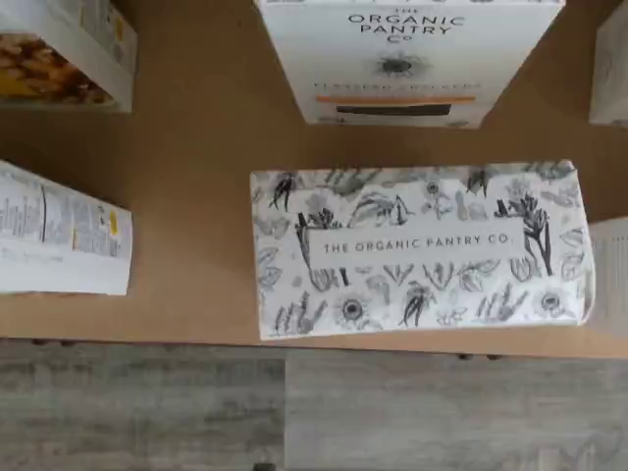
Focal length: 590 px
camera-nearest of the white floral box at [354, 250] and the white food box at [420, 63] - the white floral box
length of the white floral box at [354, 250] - 0.12 m
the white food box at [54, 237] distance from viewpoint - 0.30 m
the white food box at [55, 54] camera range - 0.31 m
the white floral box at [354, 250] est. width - 0.06 m
